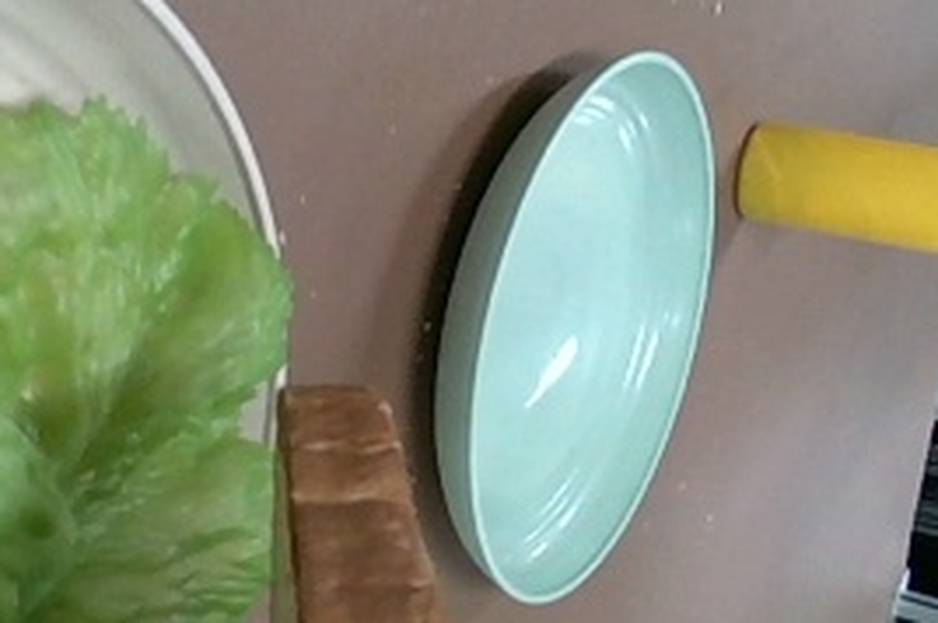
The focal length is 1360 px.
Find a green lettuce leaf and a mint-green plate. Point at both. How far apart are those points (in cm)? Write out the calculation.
Green lettuce leaf: at (92, 302), depth: about 25.2 cm
Mint-green plate: at (575, 309), depth: about 52.4 cm
Gap across the image: about 11.7 cm
Depth gap = 52.4 - 25.2 = 27.2 cm
Total distance = sqrt(gap across the image^2 + depth gap^2) = sqrt(11.7^2 + 27.2^2) = 29.6 cm
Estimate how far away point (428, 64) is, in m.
0.398
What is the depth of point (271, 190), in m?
0.348
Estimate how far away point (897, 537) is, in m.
1.532
